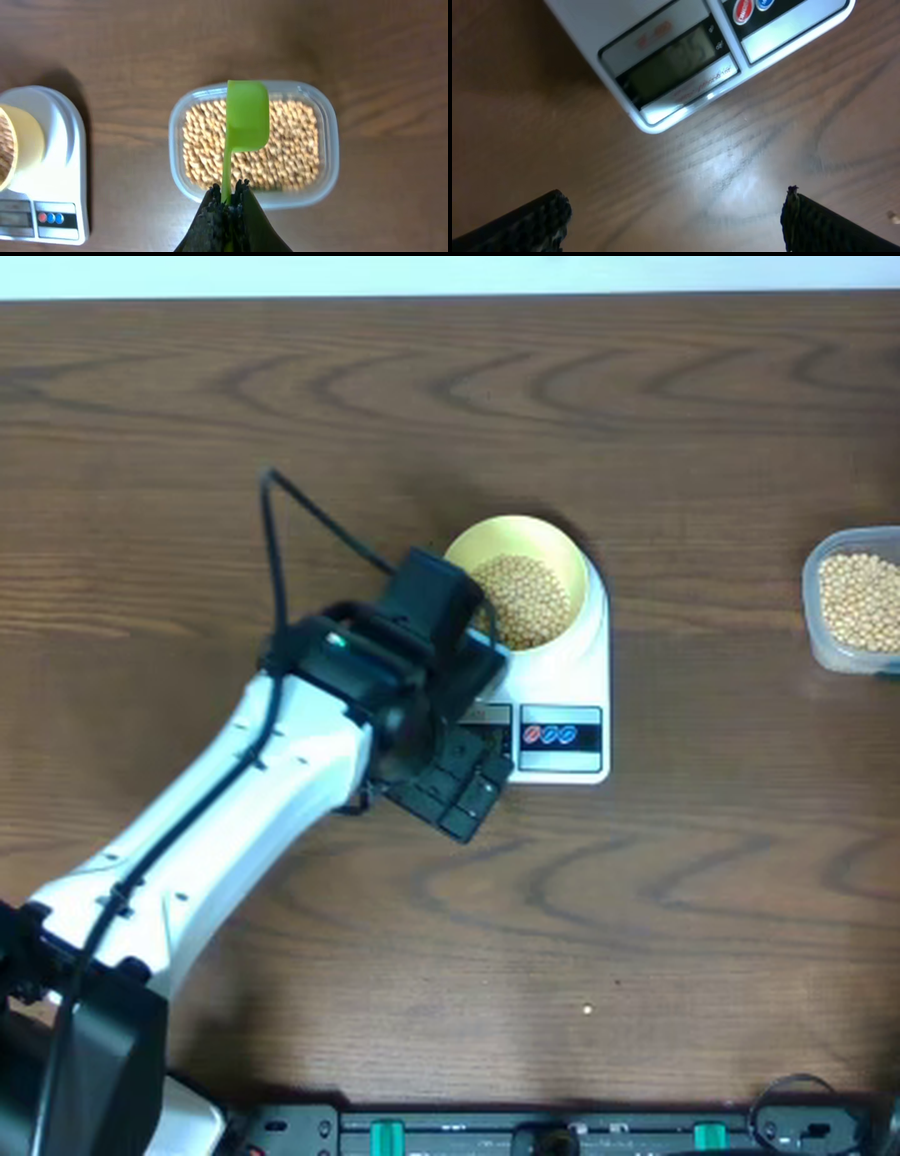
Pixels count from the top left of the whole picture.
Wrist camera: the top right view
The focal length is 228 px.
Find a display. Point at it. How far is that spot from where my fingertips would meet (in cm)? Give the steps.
Where the fingertips would meet: at (675, 206), depth: about 9.5 cm
Display: at (672, 66), depth: about 13.4 cm
Forward = object depth - fingertip depth = 13.4 - 9.5 = 3.9 cm
Right of the fingertips: about -0.2 cm
Down from the fingertips: about -6.9 cm
Straight-line distance = sqrt(forward^2 + right^2 + down^2) = sqrt(3.9^2 + (-0.2)^2 + (-6.9)^2) = 7.9 cm
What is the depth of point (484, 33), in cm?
14.1
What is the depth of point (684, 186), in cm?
17.9
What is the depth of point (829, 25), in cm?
13.5
